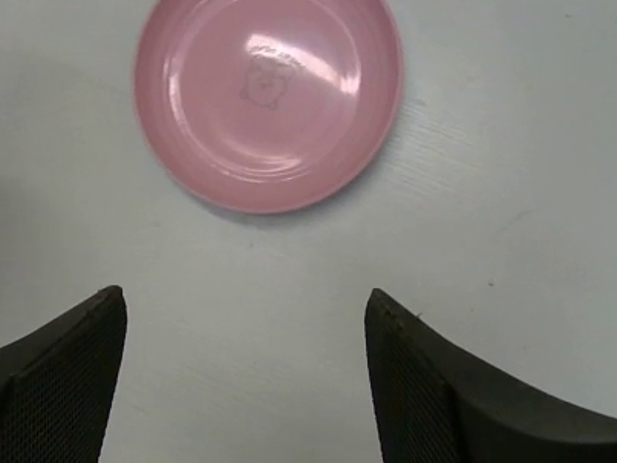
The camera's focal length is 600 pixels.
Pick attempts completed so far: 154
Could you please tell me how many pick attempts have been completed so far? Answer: 154 pick attempts
Tell me how far into the scene the pink plate near <270, 75> sits, measured from the camera. Use a full sentence. Answer: The z-distance from the camera to the pink plate near <270, 75> is 46.0 centimetres.
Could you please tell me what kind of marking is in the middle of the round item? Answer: A faint cartoon-like figure outline
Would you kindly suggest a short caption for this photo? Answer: An empty pink plate rests on a pale surface in front of a dark gripper.
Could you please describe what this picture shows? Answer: A round pink plate sits on a whitish surface near the top of the view, with two dark, ridged gripper fingers reaching in from the bottom corners.
what's the real distance the point at <141, 292> to the pink plate near <270, 75>
Use a full sentence. Answer: distance from the point at <141, 292> to the pink plate near <270, 75> is roughly 19.8 centimetres
